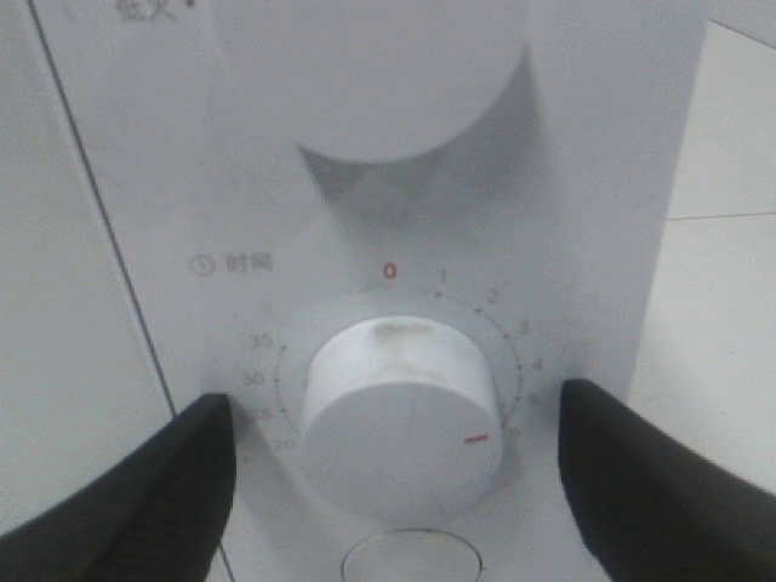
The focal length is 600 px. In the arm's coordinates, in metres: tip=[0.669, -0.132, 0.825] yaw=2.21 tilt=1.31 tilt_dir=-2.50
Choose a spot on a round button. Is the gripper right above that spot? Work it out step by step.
Round button: at (403, 429)
Spot straight below the gripper: (413, 471)
Error right in the image ≈ -0.002 m
Error up in the image ≈ -0.003 m
Image right, in the arm's axes = (cos(yaw), sin(yaw)) = (cos(2.21), sin(2.21)) = (-0.597, 0.803)
Image up, in the arm's axes = (-sin(yaw), cos(yaw)) = (-0.803, -0.597)
Move = error right × image right + error up × image up = -0.002 × (-0.597, 0.803) + (-0.003) × (-0.803, -0.597) = (0.004, 0.000) m
New position = tip + move = (0.669, -0.132) + (0.004, 0.000) = (0.673, -0.132) m
Length of the move = √(0.004² + 0.000²) = 0.004 m
Lined up (within 0.02 m)? 0.004 < 0.02, so yes
